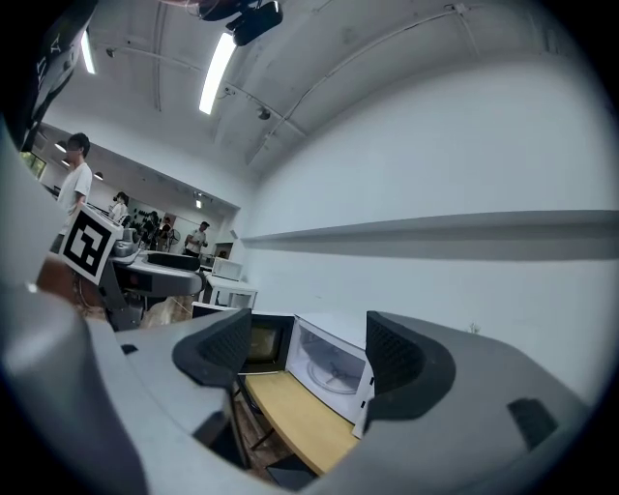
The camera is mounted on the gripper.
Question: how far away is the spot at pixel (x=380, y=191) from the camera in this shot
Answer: around 0.76 metres

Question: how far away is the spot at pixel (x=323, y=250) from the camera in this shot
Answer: around 1.19 metres

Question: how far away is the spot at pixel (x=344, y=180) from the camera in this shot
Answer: around 1.02 metres

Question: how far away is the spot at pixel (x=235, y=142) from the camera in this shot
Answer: around 2.47 metres

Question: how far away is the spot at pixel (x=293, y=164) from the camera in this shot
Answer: around 1.90 metres

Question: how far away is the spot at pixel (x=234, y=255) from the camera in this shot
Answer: around 2.75 metres

